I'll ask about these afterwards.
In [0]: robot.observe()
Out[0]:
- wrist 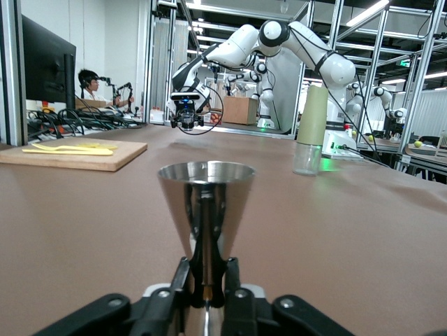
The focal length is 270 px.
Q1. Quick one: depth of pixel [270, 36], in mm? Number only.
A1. 1019

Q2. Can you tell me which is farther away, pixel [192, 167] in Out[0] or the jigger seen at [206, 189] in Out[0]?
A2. pixel [192, 167] in Out[0]

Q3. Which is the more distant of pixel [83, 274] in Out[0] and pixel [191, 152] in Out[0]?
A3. pixel [191, 152] in Out[0]

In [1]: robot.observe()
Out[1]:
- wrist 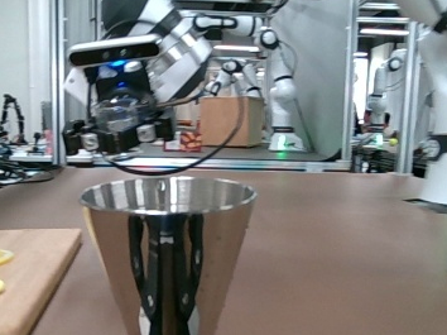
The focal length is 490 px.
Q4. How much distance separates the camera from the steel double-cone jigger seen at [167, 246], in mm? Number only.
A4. 112

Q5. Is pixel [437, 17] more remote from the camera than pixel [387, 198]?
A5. No

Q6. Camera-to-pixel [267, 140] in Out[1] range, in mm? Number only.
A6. 3335

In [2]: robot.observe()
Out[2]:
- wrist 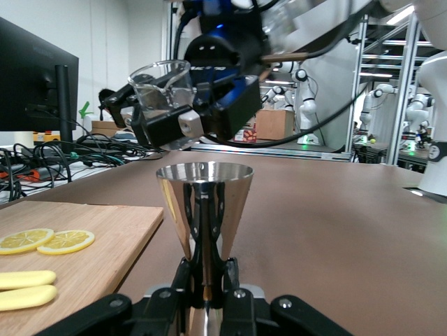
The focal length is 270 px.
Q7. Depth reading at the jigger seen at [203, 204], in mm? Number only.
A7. 113

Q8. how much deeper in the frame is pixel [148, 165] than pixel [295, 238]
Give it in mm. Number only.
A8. 587

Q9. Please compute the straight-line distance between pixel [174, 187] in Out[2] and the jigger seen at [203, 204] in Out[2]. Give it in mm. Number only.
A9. 14

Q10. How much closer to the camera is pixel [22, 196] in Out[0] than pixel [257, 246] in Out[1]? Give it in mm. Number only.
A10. 286

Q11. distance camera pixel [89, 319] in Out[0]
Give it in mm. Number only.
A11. 99

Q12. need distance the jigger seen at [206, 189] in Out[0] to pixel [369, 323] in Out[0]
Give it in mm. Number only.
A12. 182

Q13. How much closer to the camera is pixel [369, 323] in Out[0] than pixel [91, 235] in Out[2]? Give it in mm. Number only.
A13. 129

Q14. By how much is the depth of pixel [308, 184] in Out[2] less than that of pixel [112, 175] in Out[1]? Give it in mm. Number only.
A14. 695

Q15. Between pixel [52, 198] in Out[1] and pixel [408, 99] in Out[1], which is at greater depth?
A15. pixel [408, 99] in Out[1]

